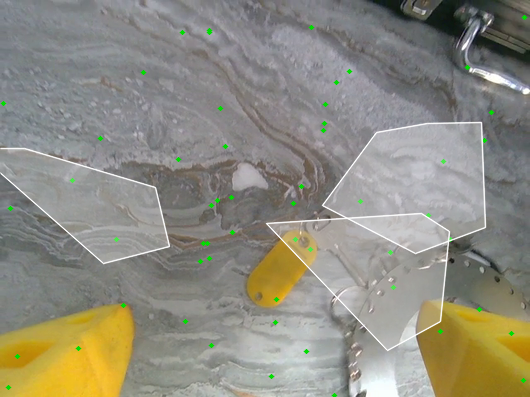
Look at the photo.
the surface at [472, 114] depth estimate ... 27.6 centimeters.
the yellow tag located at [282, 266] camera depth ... 17.8 centimeters.
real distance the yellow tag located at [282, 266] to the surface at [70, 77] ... 15.8 centimeters.
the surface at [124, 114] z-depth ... 18.2 centimeters.
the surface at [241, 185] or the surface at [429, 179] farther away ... The surface at [429, 179].
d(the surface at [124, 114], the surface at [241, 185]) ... 7.7 centimeters.
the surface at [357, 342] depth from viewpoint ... 17.8 centimeters.
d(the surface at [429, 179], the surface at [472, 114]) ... 9.1 centimeters.
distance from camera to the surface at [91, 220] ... 15.8 centimeters.
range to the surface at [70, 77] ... 17.9 centimeters.
